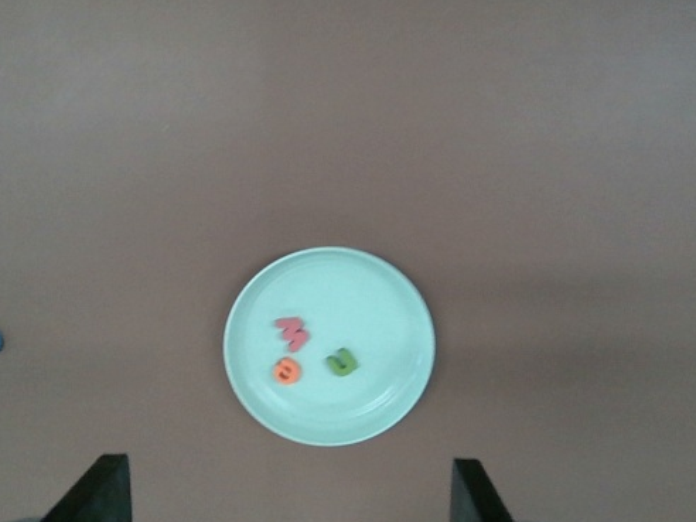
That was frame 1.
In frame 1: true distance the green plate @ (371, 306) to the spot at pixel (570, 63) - 285mm
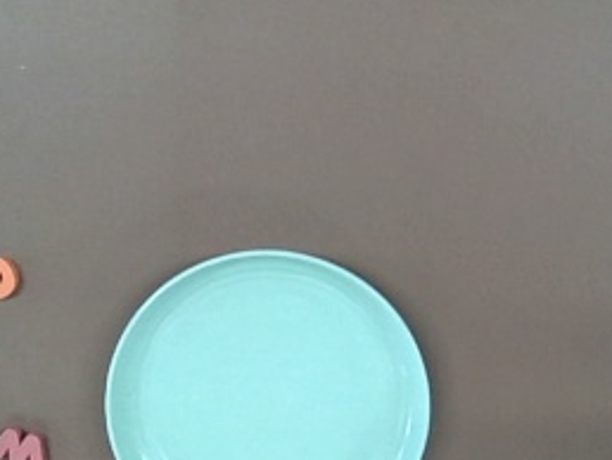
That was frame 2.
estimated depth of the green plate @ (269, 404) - 581mm
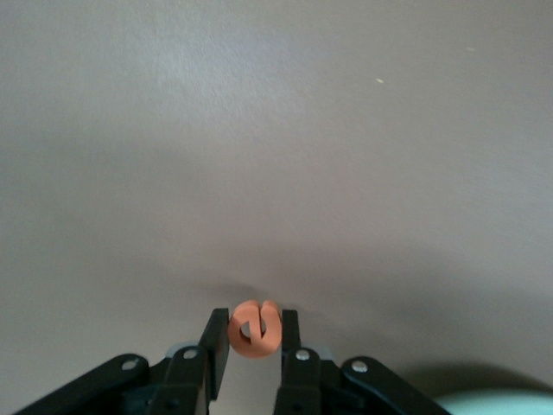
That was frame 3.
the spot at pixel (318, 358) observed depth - 116mm
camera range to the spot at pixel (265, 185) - 177mm
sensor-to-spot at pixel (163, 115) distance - 179mm
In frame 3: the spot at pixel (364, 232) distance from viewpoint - 175mm
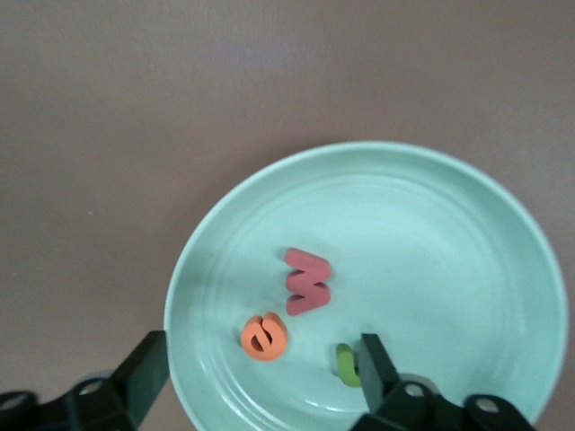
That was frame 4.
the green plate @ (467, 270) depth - 184mm
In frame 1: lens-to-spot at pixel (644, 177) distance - 517mm
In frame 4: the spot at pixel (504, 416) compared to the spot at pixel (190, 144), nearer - the spot at pixel (504, 416)
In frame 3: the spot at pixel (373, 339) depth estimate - 180mm
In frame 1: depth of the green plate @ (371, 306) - 529mm
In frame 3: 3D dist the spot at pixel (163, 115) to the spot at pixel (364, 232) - 123mm
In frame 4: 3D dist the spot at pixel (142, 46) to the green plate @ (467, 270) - 205mm
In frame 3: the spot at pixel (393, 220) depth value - 174mm
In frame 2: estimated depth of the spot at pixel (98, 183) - 571mm
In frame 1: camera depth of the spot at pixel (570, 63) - 496mm
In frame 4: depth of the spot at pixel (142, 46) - 175mm
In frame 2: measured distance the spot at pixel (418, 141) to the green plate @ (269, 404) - 190mm
